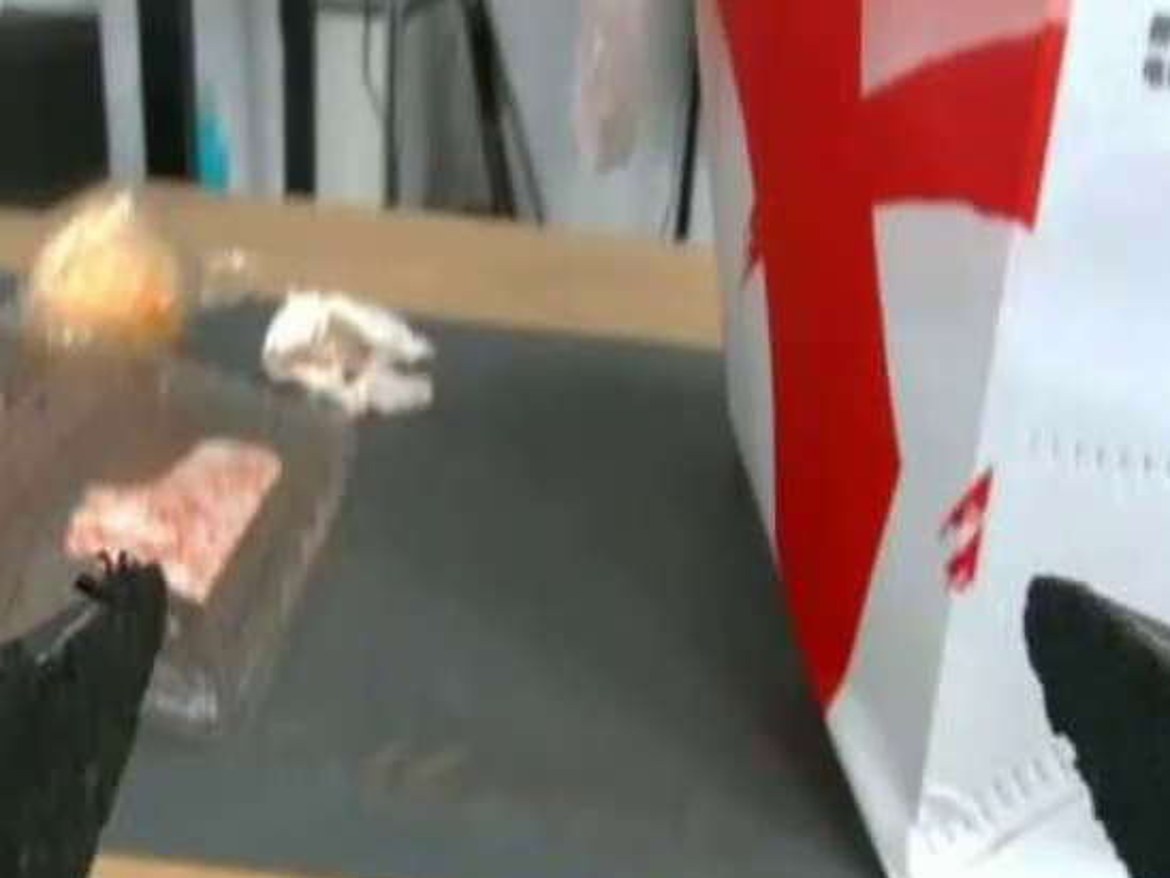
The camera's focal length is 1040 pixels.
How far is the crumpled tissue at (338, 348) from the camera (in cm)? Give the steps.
Actual size ≈ 8.6 cm
Edges: (271, 318), (431, 389)
Size in the image = sqrt((431 - 271)^2 + (389 - 318)^2) = 175 px
Distance = focal length * actual size / size in the image = 1040 * 8.6 / 175 = 51.1 cm
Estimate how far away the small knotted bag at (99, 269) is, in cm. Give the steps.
Actual size ≈ 7.4 cm
Edges: (28, 269), (184, 269)
Size in the image = 184 - 28 = 156 px
Distance = focal length * actual size / size in the image = 1040 * 7.4 / 156 = 49.3 cm
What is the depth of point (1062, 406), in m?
0.23
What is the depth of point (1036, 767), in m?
0.26
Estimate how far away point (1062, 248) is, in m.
0.23
